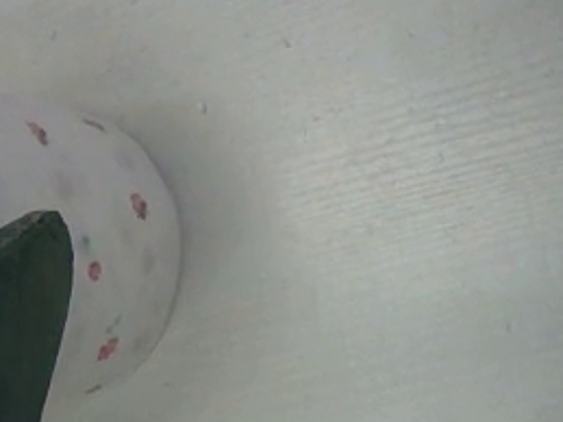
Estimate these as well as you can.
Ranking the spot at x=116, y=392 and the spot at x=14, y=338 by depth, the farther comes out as the spot at x=116, y=392.
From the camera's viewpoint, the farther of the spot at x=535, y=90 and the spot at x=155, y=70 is the spot at x=155, y=70.
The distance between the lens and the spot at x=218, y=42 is 34 centimeters.
